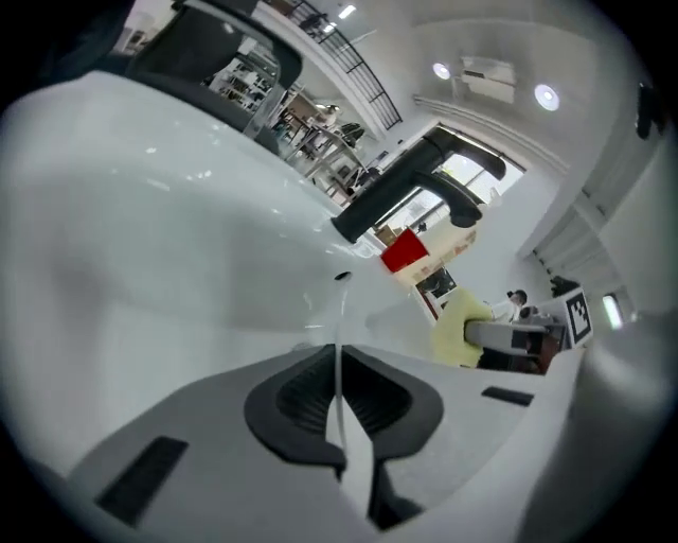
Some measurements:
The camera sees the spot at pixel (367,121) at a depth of 4.05 m.
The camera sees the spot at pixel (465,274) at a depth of 2.76 m.
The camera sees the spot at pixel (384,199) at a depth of 0.18 m.
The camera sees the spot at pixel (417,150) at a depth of 0.15 m.
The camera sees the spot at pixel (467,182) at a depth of 3.22 m.
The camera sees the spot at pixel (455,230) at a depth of 0.29 m.
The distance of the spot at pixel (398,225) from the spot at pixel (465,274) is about 2.25 m.
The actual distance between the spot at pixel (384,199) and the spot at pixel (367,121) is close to 6.13 m.
